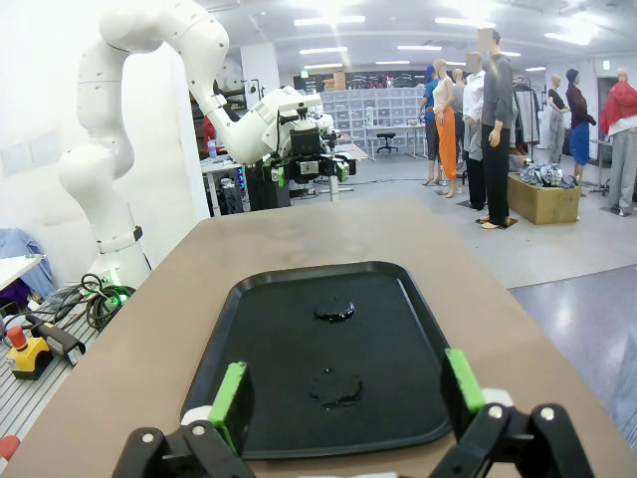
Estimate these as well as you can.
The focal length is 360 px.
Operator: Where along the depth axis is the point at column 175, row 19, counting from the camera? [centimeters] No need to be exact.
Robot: 61 cm
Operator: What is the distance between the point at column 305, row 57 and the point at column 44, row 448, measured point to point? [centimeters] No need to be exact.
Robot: 578 cm
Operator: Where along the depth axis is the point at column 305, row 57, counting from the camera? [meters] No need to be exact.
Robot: 5.07 m
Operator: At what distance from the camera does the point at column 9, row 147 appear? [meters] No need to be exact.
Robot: 1.73 m
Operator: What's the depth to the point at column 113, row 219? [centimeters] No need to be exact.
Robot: 76 cm
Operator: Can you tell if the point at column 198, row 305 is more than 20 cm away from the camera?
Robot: Yes
